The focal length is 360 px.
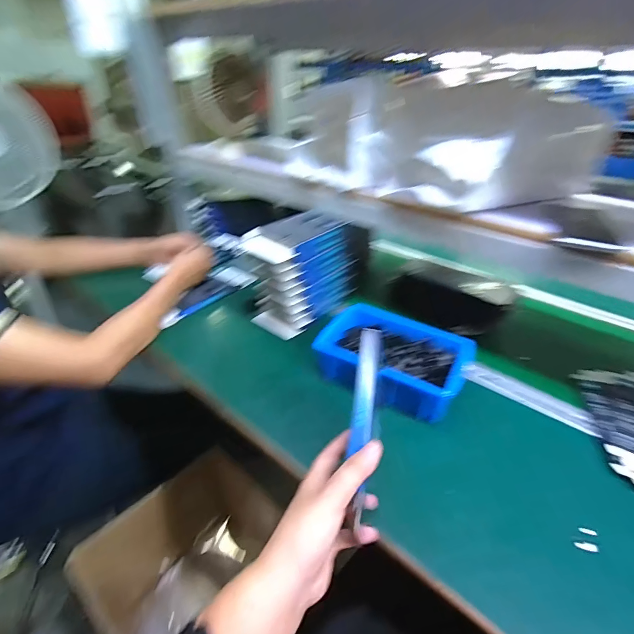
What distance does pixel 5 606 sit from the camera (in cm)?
80.6

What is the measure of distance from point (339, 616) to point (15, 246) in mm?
893

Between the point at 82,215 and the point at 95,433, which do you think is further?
the point at 82,215

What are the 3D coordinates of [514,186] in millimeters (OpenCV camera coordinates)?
(416, -276, 753)

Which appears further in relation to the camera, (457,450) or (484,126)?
(484,126)

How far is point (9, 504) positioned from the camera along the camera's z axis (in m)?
0.675

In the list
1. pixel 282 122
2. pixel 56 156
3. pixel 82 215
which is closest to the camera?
pixel 282 122

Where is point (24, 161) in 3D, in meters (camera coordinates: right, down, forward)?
(-0.942, -0.502, 1.150)

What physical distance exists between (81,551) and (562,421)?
879 millimetres

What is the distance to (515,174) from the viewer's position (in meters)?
0.740

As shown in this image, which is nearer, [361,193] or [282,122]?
[361,193]

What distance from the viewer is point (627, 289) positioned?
45.8 centimetres

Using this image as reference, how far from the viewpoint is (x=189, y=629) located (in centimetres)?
24.2

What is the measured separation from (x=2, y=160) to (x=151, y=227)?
1.520ft

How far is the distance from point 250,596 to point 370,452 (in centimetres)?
12.9

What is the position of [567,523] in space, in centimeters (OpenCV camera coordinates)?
(27.2, 22.4, 38.7)

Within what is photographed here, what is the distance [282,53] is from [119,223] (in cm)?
86.6

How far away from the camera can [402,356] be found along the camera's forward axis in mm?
518

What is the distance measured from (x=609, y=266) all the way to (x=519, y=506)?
310mm

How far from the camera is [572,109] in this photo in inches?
23.98

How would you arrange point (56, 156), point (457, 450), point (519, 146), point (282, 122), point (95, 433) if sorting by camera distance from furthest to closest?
point (56, 156) → point (282, 122) → point (95, 433) → point (519, 146) → point (457, 450)

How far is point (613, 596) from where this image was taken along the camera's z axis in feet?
1.104

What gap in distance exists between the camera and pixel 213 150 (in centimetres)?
88.8
